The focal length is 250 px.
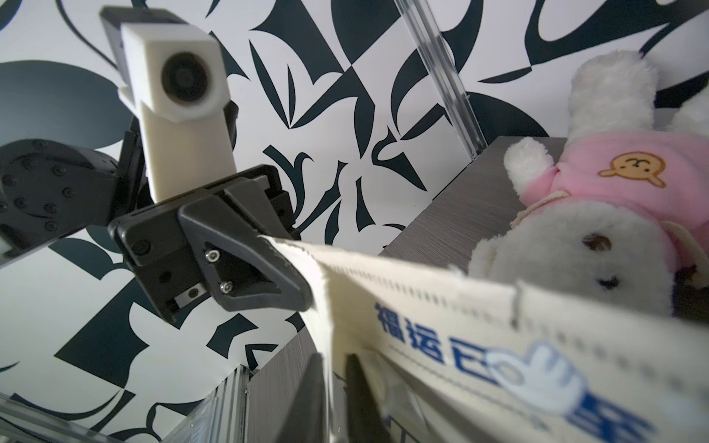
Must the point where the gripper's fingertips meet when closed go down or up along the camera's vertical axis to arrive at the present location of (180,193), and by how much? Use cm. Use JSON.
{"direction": "up", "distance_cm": 6.6}

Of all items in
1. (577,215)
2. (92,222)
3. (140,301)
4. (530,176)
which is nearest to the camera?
(92,222)

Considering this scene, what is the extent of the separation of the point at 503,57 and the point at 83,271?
2.575 ft

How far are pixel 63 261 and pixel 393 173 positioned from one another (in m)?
0.622

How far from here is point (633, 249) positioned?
164 mm

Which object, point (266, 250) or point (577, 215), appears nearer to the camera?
point (266, 250)

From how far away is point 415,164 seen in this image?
559 mm

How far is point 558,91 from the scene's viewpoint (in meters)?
0.368

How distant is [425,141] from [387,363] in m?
0.542

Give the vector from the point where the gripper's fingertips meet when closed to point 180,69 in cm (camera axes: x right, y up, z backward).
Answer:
(-6.9, 11.2, -1.1)

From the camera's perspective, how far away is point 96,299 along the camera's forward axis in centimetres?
44.9

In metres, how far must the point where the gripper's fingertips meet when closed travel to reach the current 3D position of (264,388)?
0.472

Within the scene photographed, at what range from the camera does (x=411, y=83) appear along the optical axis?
50.5 centimetres

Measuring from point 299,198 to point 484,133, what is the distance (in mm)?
424

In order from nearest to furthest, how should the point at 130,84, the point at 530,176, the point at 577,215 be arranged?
the point at 130,84 → the point at 577,215 → the point at 530,176

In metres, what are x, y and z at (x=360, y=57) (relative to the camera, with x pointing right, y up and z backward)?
(0.035, 0.291, -0.464)

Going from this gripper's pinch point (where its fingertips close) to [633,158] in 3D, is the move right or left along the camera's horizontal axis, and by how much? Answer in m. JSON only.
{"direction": "right", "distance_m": 0.246}

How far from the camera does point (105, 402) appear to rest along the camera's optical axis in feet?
1.673

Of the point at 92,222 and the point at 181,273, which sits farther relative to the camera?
the point at 92,222

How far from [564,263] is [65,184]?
0.350 meters

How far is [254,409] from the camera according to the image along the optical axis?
454 millimetres

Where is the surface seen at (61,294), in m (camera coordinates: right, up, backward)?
(-0.485, -0.116, -0.430)

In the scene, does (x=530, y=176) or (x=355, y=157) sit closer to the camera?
(x=530, y=176)

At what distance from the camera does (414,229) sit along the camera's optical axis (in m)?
0.494

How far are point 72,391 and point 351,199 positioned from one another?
655mm

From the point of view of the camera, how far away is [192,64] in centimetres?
10.8

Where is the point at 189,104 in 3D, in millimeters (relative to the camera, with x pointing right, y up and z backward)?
(-71, 52, -116)
